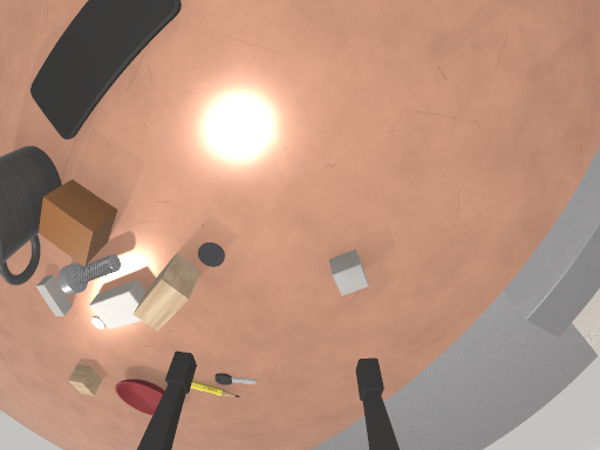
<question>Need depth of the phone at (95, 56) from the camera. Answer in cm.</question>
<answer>It's 15.8cm away.</answer>
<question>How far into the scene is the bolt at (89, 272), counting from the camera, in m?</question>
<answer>Estimated at 0.225m.</answer>
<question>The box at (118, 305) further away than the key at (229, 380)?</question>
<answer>no</answer>
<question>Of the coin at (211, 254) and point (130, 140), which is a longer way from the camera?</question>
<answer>The coin at (211, 254) is the farther one.</answer>
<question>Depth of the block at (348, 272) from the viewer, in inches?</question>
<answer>Its depth is about 8.9in.</answer>
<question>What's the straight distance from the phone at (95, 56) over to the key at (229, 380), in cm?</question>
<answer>Close to 35.8cm.</answer>
